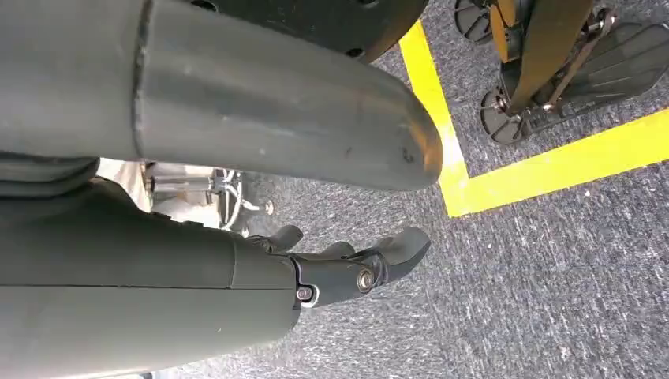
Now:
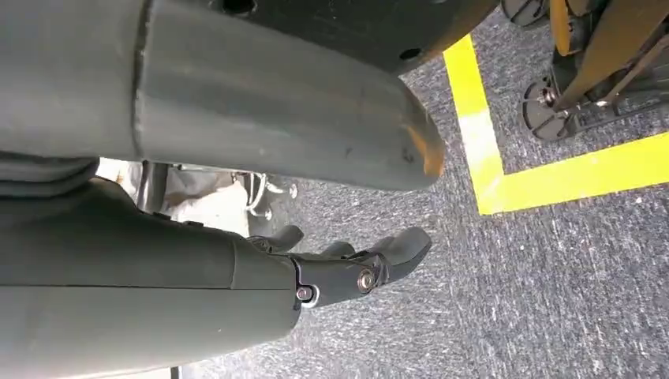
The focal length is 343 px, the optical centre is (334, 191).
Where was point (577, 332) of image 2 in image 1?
[545, 322]
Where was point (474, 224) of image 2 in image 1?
[444, 227]
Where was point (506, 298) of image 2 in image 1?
[478, 295]
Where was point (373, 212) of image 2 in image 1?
[349, 223]
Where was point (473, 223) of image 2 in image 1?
[444, 225]
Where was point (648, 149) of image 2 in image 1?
[591, 147]
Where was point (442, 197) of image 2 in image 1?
[413, 203]
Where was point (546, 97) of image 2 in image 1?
[499, 103]
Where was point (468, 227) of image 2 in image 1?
[439, 230]
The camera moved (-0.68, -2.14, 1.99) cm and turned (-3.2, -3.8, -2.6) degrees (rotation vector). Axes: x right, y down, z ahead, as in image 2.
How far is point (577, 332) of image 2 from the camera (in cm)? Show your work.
Same point in image 1: (545, 322)
Lens distortion: small
With the camera's turn undone = (545, 322) rotated by (3.2, 3.8, 2.6) degrees = (567, 316)
Parallax in y = 316 − 332 = -16 px
Pixels from centre = 316 − 191 = 125 px
Depth = (focal length × move down − pixels from centre × move ahead) ÷ parallax = (343 × (-2.14) − 125 × 1.99) ÷ (-16) = (-734.02 − 248.75) ÷ (-16) = -982.77 ÷ (-16) = 61.4 cm
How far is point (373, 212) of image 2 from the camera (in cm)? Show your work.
Same point in image 1: (349, 223)
Lens distortion: small
With the camera's turn undone = (349, 223) rotated by (3.2, 3.8, 2.6) degrees = (371, 205)
Parallax in y = 205 − 212 = -7 px, too small to triangulate
Depth ≈ 98.8 cm
